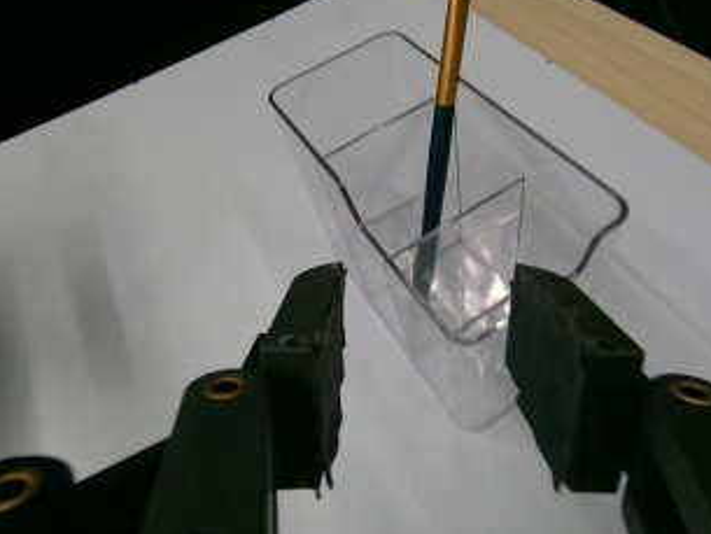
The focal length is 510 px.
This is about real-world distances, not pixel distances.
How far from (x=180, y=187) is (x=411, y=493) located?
0.238 m

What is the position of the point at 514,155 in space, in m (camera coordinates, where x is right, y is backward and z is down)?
(0.055, -0.174, -0.039)

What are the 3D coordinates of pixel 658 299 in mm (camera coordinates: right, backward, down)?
(140, -226, 15)

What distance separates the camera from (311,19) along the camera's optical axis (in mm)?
416

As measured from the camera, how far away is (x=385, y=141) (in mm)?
189

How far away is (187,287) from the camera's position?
0.287 metres

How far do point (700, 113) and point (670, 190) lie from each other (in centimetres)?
9.9

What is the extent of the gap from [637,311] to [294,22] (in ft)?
1.130

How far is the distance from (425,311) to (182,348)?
16.3 cm

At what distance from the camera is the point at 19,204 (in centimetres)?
35.3

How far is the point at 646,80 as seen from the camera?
0.341 metres

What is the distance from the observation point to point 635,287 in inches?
9.14

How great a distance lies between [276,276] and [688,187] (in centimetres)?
22.5

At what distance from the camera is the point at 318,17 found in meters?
0.416

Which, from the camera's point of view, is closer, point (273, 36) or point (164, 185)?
point (164, 185)

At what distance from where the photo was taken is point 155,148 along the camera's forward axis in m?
0.362

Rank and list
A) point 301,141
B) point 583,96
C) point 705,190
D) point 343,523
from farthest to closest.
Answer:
point 583,96 > point 705,190 > point 343,523 > point 301,141

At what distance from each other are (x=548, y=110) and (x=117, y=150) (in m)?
0.296

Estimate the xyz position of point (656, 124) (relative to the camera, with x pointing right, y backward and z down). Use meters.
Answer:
(0.195, -0.319, -0.092)

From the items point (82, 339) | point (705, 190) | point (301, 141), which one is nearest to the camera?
point (301, 141)

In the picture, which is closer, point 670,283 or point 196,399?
point 196,399

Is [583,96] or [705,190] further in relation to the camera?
[583,96]

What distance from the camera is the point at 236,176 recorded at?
1.087 feet
